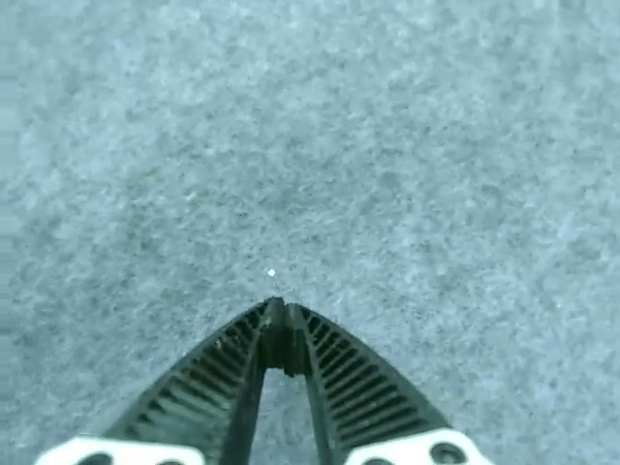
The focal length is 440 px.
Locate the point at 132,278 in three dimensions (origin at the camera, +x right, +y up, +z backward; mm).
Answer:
(-57, -14, -130)

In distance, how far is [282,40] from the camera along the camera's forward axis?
0.14 metres

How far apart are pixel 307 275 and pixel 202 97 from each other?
0.217 ft

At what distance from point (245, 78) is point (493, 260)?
0.321ft

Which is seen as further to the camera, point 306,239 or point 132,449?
point 306,239

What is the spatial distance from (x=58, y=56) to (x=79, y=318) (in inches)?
3.30

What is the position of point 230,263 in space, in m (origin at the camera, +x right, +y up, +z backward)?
(-0.028, -0.010, -0.132)

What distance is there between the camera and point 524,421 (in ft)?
0.42

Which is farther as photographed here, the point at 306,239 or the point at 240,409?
the point at 306,239

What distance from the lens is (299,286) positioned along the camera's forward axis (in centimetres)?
13.2

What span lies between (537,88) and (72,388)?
17.1cm

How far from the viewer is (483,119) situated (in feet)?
0.47

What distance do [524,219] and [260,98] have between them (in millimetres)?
93

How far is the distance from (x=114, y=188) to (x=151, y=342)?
48 mm

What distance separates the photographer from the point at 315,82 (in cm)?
14.3

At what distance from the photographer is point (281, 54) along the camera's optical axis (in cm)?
14.4

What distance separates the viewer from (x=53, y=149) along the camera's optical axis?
0.14m

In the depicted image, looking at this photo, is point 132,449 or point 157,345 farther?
point 157,345

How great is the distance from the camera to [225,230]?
13.4 cm

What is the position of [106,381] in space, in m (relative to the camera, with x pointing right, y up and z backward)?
(-0.062, -0.042, -0.125)

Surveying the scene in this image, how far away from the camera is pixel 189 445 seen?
0.08 m
